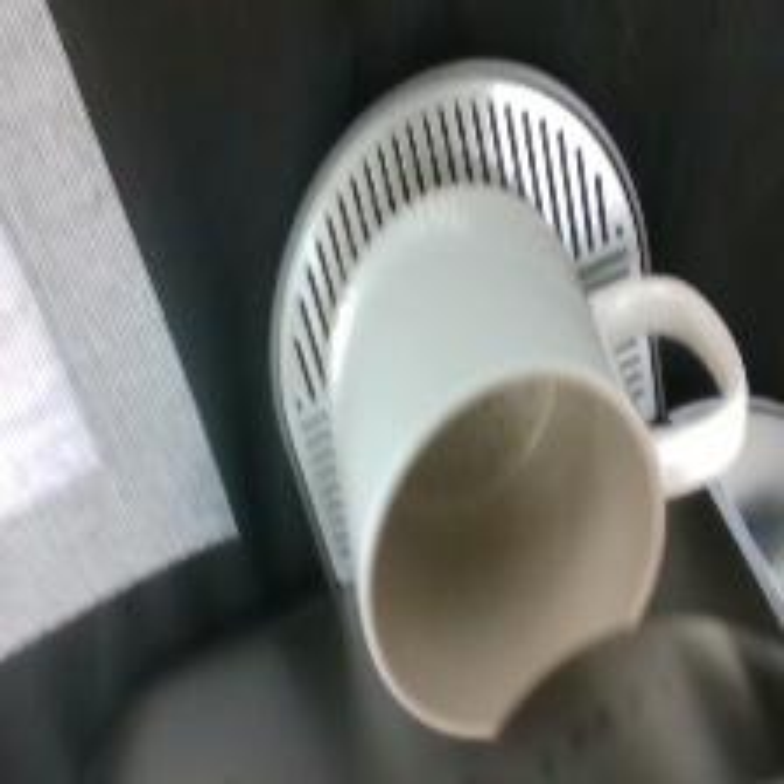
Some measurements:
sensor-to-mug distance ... 34cm
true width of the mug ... 12cm
